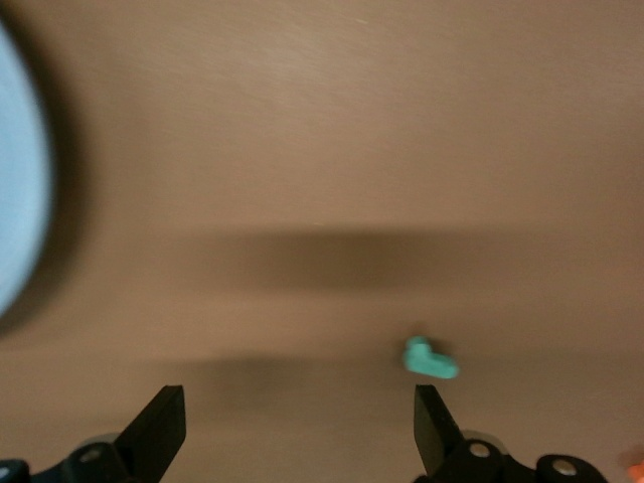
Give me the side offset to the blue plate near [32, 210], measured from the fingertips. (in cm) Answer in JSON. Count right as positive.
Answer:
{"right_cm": -11.1}
